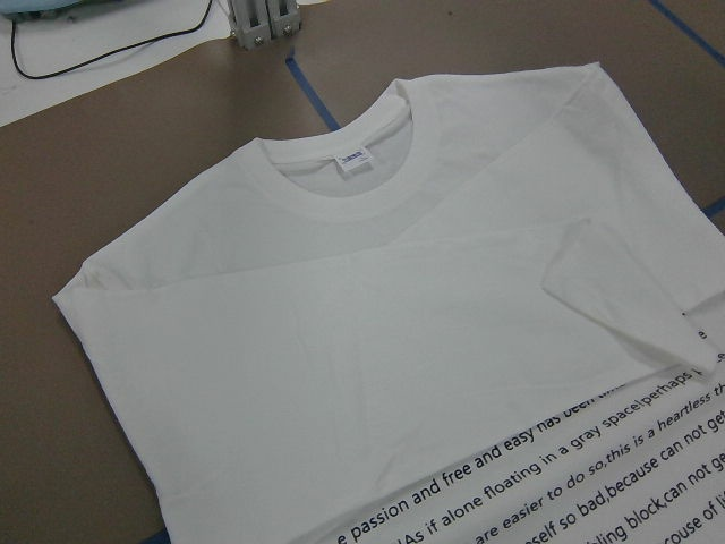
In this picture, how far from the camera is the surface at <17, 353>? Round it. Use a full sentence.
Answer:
Seen from the camera, the surface at <17, 353> lies at a depth of 40 centimetres.
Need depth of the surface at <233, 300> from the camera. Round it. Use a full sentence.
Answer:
In this image, the depth of the surface at <233, 300> is roughly 42 centimetres.
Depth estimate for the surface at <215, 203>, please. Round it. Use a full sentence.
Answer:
Relative to the camera, the surface at <215, 203> sits at a depth of 46 centimetres.
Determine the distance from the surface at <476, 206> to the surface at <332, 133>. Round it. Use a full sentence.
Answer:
The distance of the surface at <476, 206> from the surface at <332, 133> is about 15 centimetres.
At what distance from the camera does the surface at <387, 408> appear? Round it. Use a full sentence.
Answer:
The range from the camera to the surface at <387, 408> is 39 centimetres.
